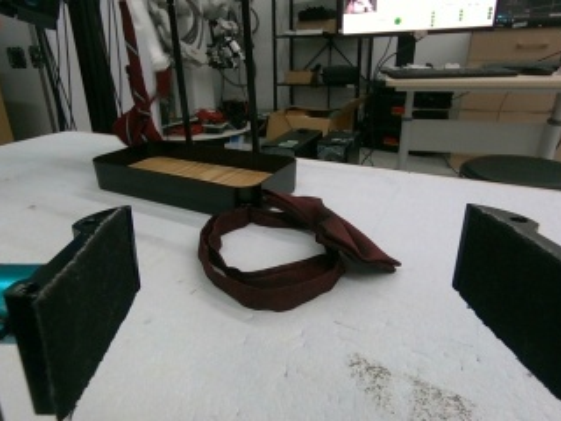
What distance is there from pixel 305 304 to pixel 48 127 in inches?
87.68

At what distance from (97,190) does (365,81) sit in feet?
9.52

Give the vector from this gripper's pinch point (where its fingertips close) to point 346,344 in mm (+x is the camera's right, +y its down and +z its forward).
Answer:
(30, 58, 73)

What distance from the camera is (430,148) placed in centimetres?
182.8

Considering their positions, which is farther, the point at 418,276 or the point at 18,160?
the point at 18,160

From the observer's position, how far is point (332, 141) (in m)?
1.82

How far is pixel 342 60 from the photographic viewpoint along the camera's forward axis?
311.3 cm

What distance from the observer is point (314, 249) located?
0.27 meters

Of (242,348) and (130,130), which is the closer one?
(242,348)

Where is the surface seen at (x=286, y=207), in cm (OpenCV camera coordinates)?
(0.4, -0.2, 29.0)

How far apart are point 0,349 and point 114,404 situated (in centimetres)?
7.7

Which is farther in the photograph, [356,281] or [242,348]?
[356,281]

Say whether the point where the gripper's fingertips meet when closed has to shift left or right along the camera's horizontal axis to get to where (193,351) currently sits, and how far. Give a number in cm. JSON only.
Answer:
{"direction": "left", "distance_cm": 4.3}

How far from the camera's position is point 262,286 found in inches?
8.66

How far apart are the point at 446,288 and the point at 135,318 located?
6.97 inches

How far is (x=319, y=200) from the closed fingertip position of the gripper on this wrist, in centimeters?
19.9

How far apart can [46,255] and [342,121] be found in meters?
2.57

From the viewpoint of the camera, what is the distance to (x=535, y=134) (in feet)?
5.50

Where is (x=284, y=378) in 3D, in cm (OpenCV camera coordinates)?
(0.2, 7.3, 16.7)

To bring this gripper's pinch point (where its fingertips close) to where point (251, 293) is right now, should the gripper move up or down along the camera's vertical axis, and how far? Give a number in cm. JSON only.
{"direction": "down", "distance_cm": 3.9}

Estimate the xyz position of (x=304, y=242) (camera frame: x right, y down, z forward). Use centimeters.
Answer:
(1.7, 2.4, 28.0)

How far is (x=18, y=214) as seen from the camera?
328mm

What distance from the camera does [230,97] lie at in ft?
10.78

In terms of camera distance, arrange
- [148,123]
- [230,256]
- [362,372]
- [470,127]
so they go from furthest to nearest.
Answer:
[470,127]
[148,123]
[230,256]
[362,372]

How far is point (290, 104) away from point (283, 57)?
1.308 ft

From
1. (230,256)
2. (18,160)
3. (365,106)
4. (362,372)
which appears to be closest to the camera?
(362,372)

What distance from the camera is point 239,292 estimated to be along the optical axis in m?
0.21
